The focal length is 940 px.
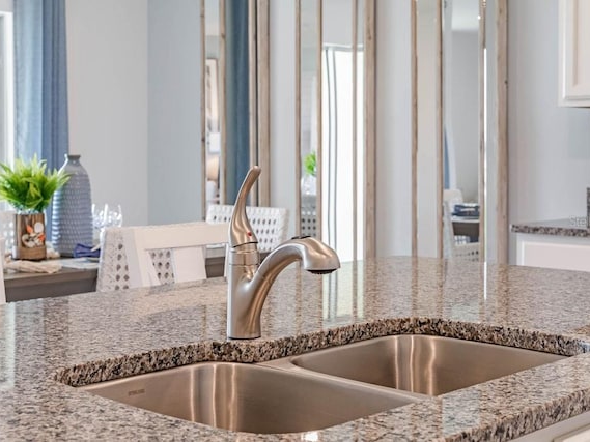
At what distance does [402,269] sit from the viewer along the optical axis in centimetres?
242

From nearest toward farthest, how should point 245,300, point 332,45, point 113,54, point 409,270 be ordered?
point 245,300, point 409,270, point 332,45, point 113,54

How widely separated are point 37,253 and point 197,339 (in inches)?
87.6

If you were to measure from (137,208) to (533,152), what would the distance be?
308 centimetres

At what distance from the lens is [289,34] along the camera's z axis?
5453 millimetres

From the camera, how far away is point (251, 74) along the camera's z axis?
5629 millimetres

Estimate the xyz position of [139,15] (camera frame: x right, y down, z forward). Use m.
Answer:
(-1.08, -1.43, 6.50)

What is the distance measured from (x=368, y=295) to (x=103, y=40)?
477 cm

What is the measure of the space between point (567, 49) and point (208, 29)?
8.61 ft

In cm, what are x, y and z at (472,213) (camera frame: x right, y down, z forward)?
(86, -4, 452)

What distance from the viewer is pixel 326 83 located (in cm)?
517

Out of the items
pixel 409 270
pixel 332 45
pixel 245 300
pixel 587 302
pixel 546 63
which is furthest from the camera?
pixel 332 45

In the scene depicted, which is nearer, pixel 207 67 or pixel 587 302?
pixel 587 302

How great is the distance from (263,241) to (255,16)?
73.2 inches

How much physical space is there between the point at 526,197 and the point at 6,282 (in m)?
2.49

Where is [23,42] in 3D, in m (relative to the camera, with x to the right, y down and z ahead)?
(-1.72, -1.13, 5.93)

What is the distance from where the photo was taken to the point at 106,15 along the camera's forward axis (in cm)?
633

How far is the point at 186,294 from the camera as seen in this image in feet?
6.65

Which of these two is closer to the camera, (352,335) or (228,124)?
(352,335)

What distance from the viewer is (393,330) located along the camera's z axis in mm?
1725

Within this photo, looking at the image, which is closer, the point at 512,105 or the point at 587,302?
the point at 587,302

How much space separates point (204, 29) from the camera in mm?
5879

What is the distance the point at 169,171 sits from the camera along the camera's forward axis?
634 centimetres
